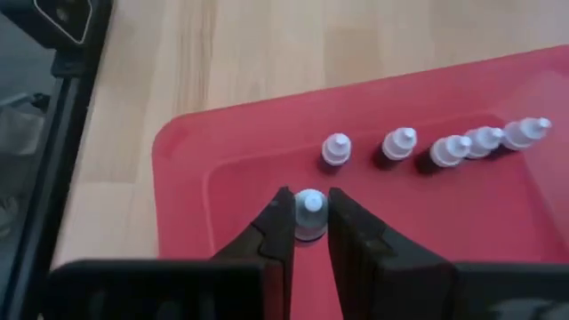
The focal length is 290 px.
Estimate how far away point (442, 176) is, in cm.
20.7
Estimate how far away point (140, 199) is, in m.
0.205
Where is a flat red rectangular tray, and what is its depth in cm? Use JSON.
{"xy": [222, 178], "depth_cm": 20.8}
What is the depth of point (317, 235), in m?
0.100
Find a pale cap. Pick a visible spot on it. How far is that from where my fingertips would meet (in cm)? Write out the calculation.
Where the fingertips would meet: at (311, 208), depth ≈ 10.9 cm
Pale cap: at (309, 213), depth ≈ 9.8 cm
Ahead = object depth − fingertip depth = 9.8 − 10.9 = -1.1 cm
Right of the fingertips ≈ -0.2 cm
Down from the fingertips ≈ 0.0 cm
Total distance = √(ahead² + right² + down²) = √((-1.1)² + (-0.2)² + 0.0²) = 1.1 cm
